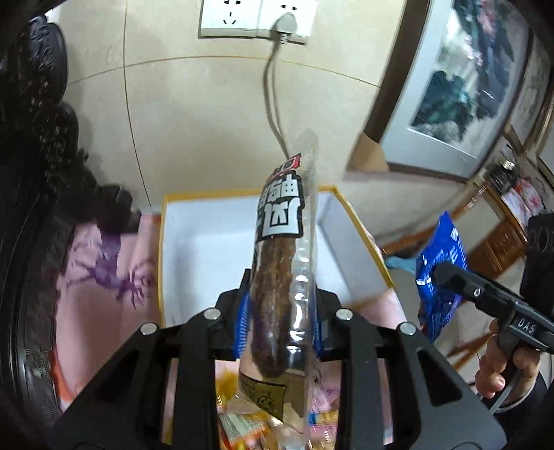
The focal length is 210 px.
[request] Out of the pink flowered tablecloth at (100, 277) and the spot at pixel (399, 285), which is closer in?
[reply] Looks like the pink flowered tablecloth at (100, 277).
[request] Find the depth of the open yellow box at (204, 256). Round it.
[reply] 15 inches or so.
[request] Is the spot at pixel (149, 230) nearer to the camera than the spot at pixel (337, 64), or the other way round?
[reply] Going with the spot at pixel (337, 64).
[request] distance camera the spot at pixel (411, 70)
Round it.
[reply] Its depth is about 10 inches.
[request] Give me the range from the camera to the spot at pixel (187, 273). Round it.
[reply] Around 14 inches.
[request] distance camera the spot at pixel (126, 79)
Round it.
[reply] Approximately 9 inches.
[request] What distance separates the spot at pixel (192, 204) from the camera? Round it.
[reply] It's roughly 14 inches from the lens.
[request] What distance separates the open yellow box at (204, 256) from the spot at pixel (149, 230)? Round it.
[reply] About 6 inches.
